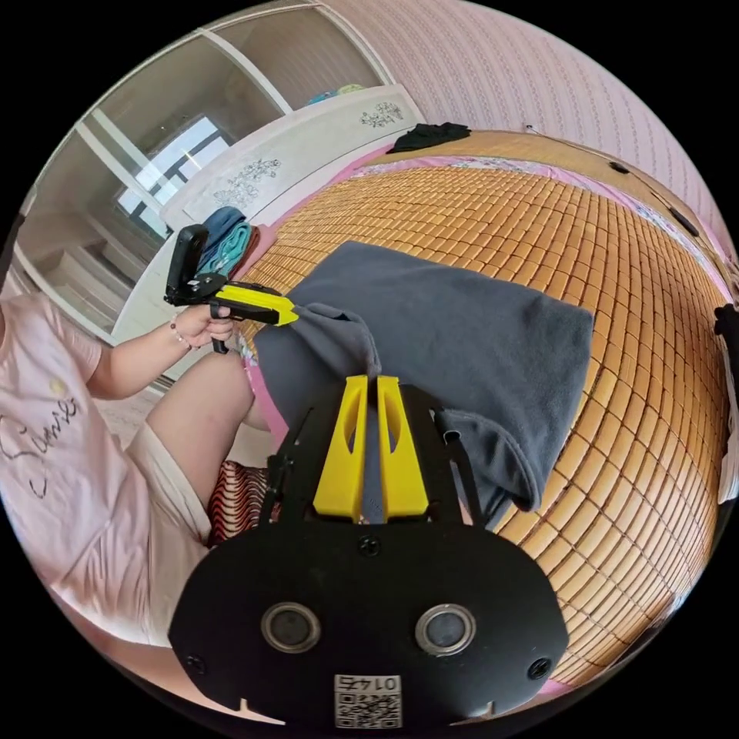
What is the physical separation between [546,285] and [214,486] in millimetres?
571

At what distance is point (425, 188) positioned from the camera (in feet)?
1.359

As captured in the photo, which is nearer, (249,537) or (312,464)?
(249,537)

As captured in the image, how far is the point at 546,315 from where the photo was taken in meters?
0.159

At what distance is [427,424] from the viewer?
0.279ft

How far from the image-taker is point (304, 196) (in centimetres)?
88.8

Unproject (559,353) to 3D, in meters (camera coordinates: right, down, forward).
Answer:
(0.161, -0.020, 0.143)

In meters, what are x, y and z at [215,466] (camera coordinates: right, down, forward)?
(-0.272, 0.155, 0.300)

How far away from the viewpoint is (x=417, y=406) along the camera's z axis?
94 mm

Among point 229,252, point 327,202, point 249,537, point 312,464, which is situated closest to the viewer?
point 249,537

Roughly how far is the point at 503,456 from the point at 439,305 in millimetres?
170

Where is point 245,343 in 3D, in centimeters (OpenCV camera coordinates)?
(-26.5, -6.9, 40.6)

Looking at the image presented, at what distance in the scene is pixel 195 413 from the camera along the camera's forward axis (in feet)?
1.012

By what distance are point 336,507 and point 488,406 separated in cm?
15.0

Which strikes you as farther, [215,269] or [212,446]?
[215,269]

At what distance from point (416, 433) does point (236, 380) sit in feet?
1.395

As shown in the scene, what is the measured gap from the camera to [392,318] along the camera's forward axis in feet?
0.827

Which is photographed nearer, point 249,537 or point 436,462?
point 249,537

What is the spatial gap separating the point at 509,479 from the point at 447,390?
0.092 metres

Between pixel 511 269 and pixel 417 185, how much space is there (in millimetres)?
443

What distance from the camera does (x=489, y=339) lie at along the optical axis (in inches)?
7.35

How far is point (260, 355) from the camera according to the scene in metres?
0.337

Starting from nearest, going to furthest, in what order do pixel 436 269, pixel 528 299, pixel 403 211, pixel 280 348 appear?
pixel 528 299 < pixel 436 269 < pixel 280 348 < pixel 403 211
